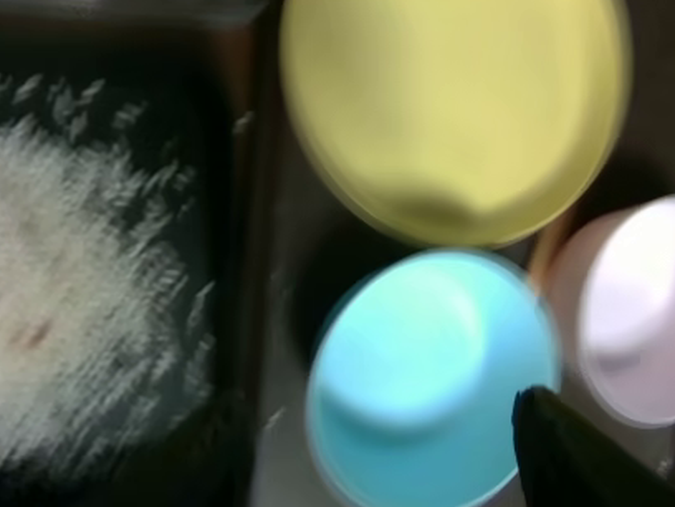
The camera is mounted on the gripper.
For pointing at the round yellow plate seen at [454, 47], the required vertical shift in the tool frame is up.
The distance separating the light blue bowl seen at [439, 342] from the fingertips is 19.6 cm.
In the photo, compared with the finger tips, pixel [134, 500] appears lower.
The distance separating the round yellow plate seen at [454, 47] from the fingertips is 22.5 cm.
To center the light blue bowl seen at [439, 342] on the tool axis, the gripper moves 3.2 cm right and 11.0 cm down.
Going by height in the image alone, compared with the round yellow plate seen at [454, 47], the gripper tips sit lower.
